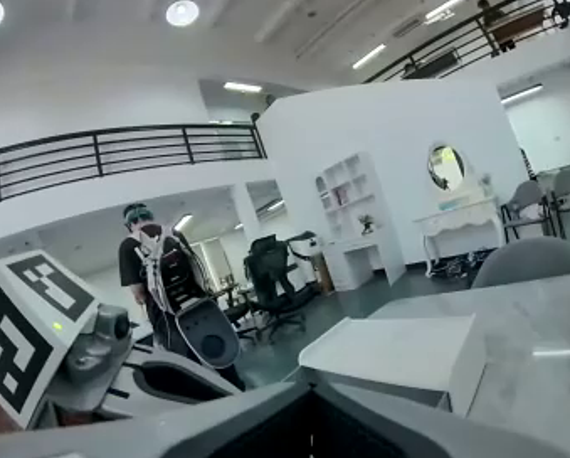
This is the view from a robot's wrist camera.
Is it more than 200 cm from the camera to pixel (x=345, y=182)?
yes
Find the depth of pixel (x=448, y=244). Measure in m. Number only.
2.774
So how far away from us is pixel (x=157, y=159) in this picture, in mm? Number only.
4195
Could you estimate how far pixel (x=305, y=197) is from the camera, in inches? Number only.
181.5
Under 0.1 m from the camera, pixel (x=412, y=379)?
no
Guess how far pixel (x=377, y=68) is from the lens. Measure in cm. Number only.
710.9
